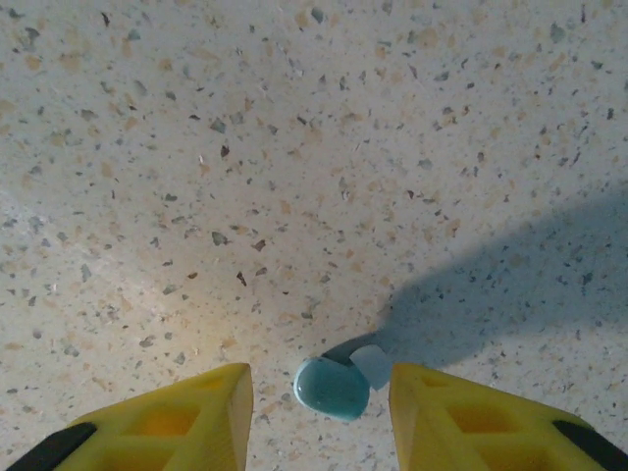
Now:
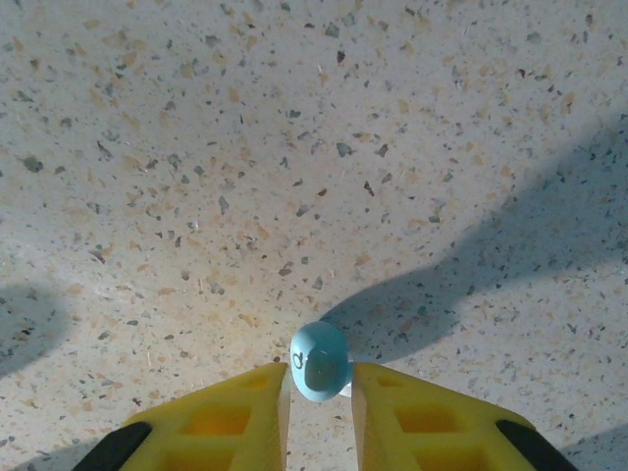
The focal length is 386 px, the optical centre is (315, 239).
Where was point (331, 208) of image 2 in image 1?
[200, 291]
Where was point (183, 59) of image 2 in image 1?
[54, 127]
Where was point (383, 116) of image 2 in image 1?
[263, 213]
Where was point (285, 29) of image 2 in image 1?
[168, 117]
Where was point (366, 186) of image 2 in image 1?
[239, 276]
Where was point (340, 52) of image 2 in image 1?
[224, 147]
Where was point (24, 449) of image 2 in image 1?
out of view
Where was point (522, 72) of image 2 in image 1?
[411, 193]
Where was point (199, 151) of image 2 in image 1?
[64, 218]
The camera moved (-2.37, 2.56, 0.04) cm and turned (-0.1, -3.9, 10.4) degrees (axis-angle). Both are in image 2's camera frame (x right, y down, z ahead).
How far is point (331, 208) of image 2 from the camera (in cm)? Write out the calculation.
Same point in image 1: (200, 291)
Lens distortion: small
With the camera's turn undone = (200, 291) rotated by (0.1, 3.9, -10.4) degrees = (239, 307)
Disparity in y = 307 - 208 = 99 px
Pixels from centre = 307 - 239 = 68 px
Depth = (focal length · move down - pixels from centre · move ahead) / disparity = (386 · 2.56 - 68 · 0.04) / 99 = (988.16 - 2.72) / 99 = 985.44 / 99 = 10.0 cm
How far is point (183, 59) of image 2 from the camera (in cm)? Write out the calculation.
Same point in image 1: (54, 127)
Lens distortion: small
With the camera's turn undone = (54, 127) rotated by (0.1, 3.9, -10.4) degrees = (75, 176)
Disparity in y = 176 - 59 = 117 px
Pixels from centre = 176 - 239 = -63 px
Depth = (focal length · move down - pixels from centre · move ahead) / disparity = (386 · 2.56 - (-63) · 0.04) / 117 = (988.16 - (-2.52)) / 117 = 990.68 / 117 = 8.5 cm
